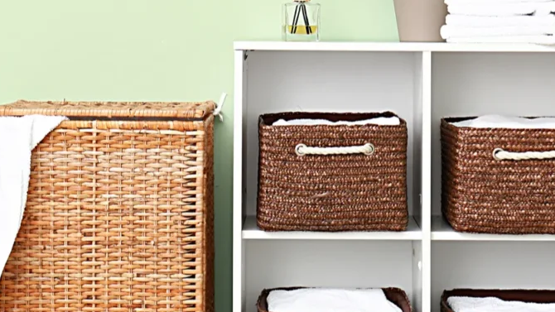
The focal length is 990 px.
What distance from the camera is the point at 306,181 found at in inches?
80.2

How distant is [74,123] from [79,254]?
0.27 m

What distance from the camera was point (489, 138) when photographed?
79.1 inches

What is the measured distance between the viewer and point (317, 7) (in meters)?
2.22

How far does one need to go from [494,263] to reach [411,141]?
0.35 meters

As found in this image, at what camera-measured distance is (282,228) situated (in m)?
2.07

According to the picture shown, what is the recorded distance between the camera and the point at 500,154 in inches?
78.6

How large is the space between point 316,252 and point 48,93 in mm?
740

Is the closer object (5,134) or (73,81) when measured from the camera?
(5,134)

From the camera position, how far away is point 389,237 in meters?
2.06

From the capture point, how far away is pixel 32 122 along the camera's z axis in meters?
2.01

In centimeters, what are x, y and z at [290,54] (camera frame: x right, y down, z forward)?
(3, -24, 232)

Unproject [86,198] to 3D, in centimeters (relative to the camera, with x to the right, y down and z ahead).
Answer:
(-39, 9, 204)

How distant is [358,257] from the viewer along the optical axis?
2.35 meters

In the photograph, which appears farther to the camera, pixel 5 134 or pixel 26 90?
pixel 26 90

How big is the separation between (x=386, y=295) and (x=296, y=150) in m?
0.46

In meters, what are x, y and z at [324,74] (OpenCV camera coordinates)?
(0.11, -0.19, 2.33)

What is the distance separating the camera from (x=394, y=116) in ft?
7.24

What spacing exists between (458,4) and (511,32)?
0.13 meters

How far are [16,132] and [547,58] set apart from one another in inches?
47.8
